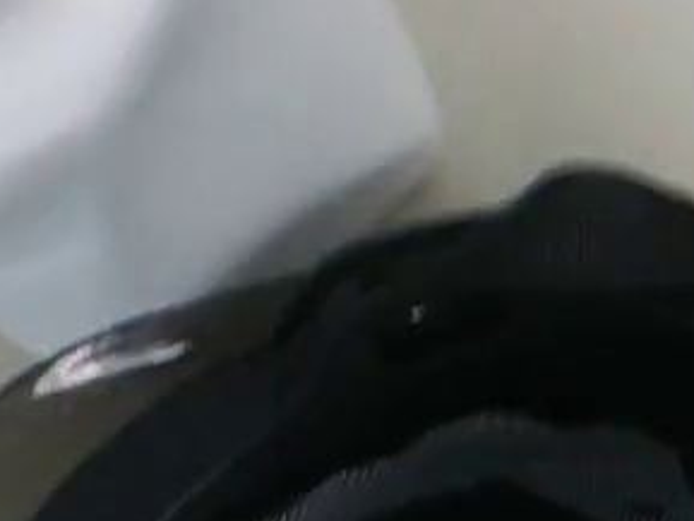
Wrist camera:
So how far away from us is the surface at (383, 181) in this picture?
[A] 31.3 cm
[B] 11.8 cm
[C] 19.2 cm
[D] 7.3 cm

[A]

How far does the camera sit from the surface at (507, 142)?
[A] 53.7 cm
[B] 33.3 cm
[C] 86.5 cm

[B]

Judging by depth only, is the surface at (61, 207) nearer to the viewer than the surface at (426, 210)?
[A] No
[B] Yes

[B]

Report the depth value at the surface at (529, 27).
[A] 17.3 cm
[B] 8.8 cm
[C] 66.8 cm
[D] 34.0 cm

[D]

How much distance separates the camera from the surface at (390, 142)?
[A] 76.4 cm
[B] 19.7 cm
[C] 48.6 cm
[D] 30.9 cm

[D]

